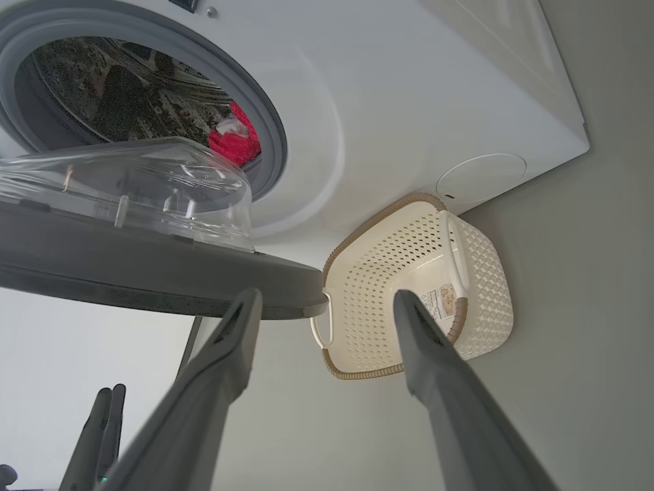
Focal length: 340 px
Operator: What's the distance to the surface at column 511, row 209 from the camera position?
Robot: 50.9 centimeters.
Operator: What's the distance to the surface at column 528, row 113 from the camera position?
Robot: 34.1 centimeters.
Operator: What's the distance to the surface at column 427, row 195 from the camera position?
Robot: 47.1 centimeters.
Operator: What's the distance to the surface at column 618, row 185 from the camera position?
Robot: 39.7 centimeters.
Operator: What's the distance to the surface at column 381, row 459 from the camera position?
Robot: 59.1 centimeters.
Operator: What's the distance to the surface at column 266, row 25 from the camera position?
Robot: 27.7 centimeters.
